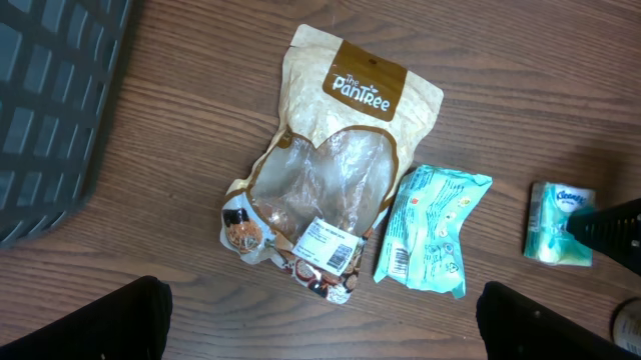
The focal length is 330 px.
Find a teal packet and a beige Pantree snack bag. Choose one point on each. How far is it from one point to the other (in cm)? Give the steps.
Teal packet: pixel (442, 193), depth ≈ 28.6 cm
Beige Pantree snack bag: pixel (303, 210), depth ≈ 27.6 cm
Gap across the image ≈ 12.2 cm
Depth gap = 28.6 − 27.6 = 1.0 cm
Distance = √(gap across the image² + depth gap²) = √(12.2² + 1.0²) = 12.2 cm
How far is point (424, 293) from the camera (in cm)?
31.8
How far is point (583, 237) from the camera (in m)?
0.293
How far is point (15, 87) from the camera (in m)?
0.167
